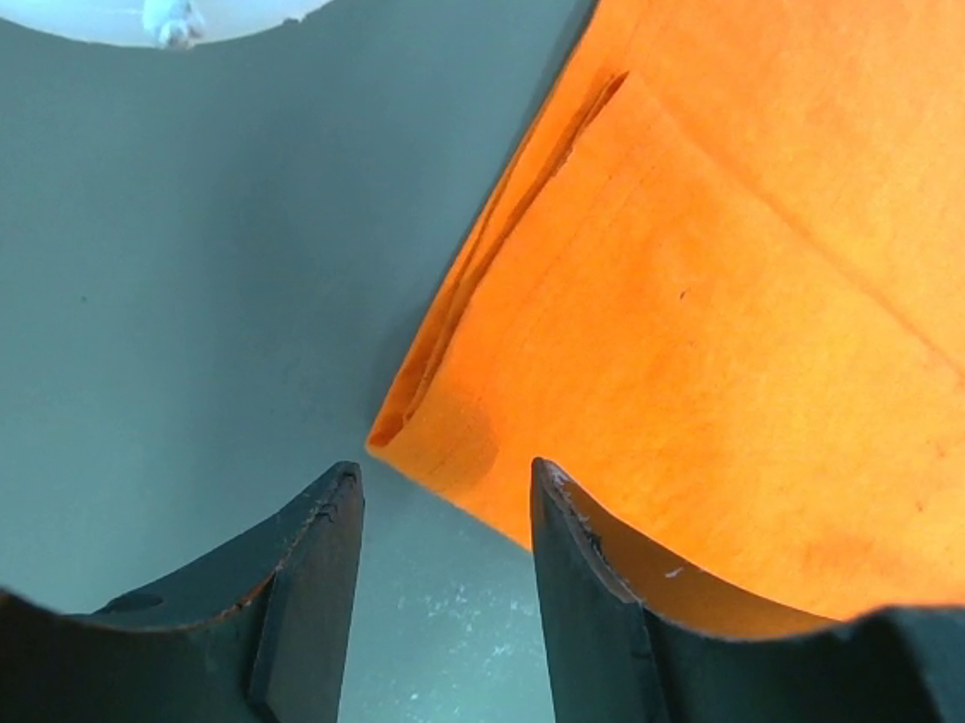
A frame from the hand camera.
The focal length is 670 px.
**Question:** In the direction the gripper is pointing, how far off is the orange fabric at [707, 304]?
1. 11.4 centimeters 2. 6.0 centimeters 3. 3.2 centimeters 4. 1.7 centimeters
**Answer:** 2.

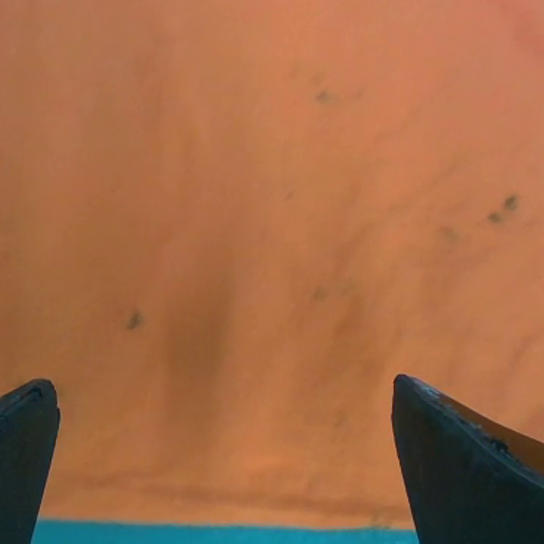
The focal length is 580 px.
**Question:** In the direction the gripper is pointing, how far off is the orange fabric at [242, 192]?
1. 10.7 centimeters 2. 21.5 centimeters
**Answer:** 1.

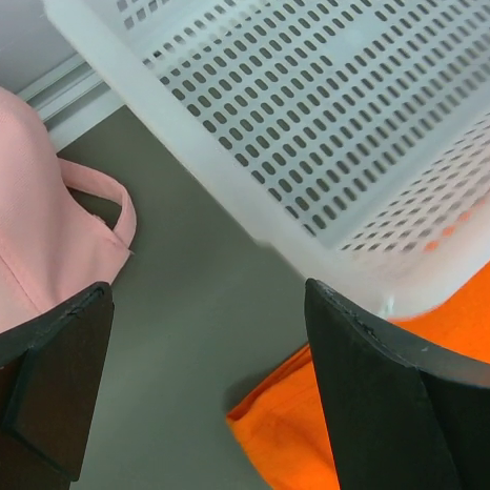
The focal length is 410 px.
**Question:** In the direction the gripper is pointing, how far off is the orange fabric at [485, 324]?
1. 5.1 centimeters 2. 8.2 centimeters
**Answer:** 1.

